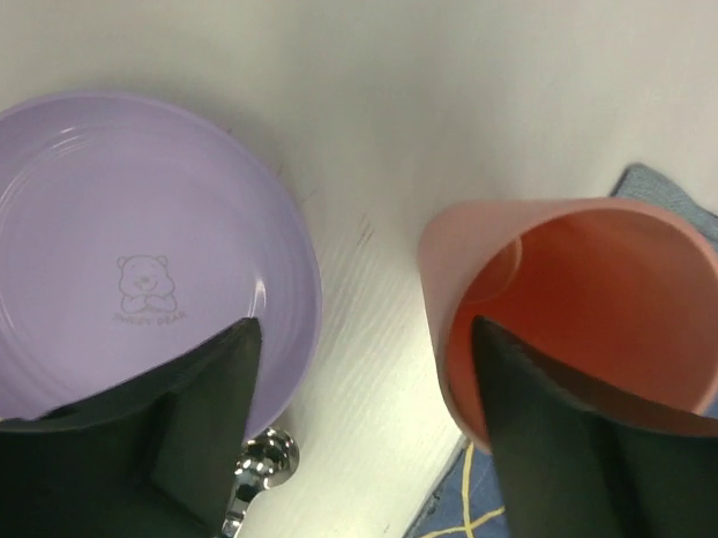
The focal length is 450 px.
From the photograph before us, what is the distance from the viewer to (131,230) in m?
0.24

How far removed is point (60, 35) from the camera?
0.22 metres

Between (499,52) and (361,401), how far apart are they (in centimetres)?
20.7

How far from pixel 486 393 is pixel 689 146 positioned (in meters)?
0.21

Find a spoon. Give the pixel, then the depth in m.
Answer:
(263, 461), 0.253 m

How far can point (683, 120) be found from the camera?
9.32 inches

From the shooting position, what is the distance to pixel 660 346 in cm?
14.5

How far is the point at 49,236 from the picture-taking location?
0.792 ft

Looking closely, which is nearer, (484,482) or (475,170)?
(475,170)

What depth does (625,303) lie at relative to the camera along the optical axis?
0.16 meters

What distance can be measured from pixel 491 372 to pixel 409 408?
6.21 inches

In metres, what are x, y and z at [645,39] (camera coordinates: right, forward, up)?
(0.146, 0.227, 0.117)

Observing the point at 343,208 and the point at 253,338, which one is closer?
the point at 253,338

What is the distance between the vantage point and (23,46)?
22.4 cm

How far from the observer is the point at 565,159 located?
24.0 centimetres

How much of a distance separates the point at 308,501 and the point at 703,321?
0.808 feet

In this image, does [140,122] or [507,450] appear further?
[140,122]

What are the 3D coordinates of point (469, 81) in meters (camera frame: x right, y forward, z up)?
(0.057, 0.230, 0.096)
